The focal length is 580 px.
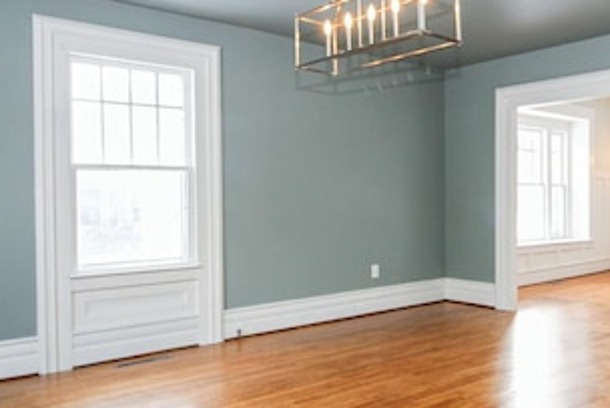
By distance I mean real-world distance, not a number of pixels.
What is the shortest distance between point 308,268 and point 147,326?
4.85 ft

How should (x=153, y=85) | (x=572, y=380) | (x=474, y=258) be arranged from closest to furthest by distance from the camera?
1. (x=572, y=380)
2. (x=153, y=85)
3. (x=474, y=258)

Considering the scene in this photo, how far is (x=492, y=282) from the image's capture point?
6.01 m

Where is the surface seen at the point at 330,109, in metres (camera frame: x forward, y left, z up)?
(5.77, -0.29, 0.92)

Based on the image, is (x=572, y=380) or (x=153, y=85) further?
(x=153, y=85)

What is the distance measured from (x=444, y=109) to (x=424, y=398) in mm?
4049

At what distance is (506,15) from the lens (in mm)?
4439

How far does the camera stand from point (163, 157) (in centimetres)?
504

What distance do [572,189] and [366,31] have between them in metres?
4.91

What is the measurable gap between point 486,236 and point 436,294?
0.95 metres

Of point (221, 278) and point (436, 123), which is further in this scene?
point (436, 123)

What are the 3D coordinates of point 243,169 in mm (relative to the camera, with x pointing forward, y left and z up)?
(5310, 475, 293)

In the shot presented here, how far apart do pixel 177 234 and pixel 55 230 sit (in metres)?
0.90

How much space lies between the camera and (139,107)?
196 inches

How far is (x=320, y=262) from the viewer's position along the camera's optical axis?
5706 mm

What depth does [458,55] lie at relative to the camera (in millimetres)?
5876

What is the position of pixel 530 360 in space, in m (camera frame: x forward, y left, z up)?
(3.96, -1.65, -1.15)

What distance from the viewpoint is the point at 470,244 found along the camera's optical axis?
6.29 metres

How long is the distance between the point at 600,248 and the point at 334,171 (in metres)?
5.25

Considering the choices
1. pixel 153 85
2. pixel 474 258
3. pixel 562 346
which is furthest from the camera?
pixel 474 258

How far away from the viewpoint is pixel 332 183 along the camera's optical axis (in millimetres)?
5790

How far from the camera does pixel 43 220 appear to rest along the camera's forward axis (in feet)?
14.9
